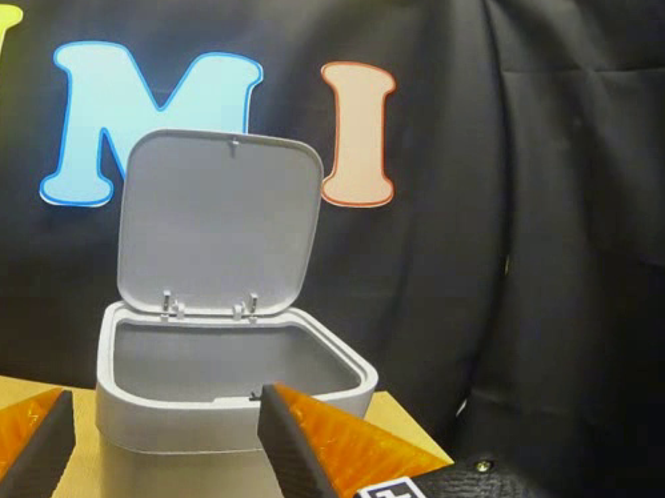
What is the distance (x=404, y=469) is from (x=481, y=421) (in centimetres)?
98.0

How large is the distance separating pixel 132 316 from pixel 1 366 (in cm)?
43.0

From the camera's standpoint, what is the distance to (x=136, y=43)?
0.553 metres

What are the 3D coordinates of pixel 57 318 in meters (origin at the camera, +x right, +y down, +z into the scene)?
(-0.426, 0.140, 0.571)

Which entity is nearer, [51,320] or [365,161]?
[51,320]

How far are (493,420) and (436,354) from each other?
0.254 metres

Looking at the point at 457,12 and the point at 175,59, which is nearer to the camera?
the point at 175,59

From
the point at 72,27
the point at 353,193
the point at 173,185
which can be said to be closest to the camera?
the point at 173,185

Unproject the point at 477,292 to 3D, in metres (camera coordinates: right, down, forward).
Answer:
(0.344, 0.114, 0.945)

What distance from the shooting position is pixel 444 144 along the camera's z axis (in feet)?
2.790

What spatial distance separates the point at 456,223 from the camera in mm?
887

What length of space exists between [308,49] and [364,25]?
16.1cm

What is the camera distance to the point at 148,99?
1.886 ft

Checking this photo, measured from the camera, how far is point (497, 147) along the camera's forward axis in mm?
922

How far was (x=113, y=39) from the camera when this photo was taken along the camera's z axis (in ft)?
1.751

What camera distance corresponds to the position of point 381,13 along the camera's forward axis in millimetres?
774

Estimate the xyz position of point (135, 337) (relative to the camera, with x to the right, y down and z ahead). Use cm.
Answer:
(-18.1, 10.0, 36.6)

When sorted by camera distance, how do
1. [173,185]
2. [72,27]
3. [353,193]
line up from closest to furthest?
[173,185]
[72,27]
[353,193]

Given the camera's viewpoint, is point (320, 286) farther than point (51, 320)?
Yes

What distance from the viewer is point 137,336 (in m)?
0.367

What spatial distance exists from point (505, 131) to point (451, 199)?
26.2 cm

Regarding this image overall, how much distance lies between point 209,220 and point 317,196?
0.114 meters

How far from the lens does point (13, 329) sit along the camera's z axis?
1.766 feet
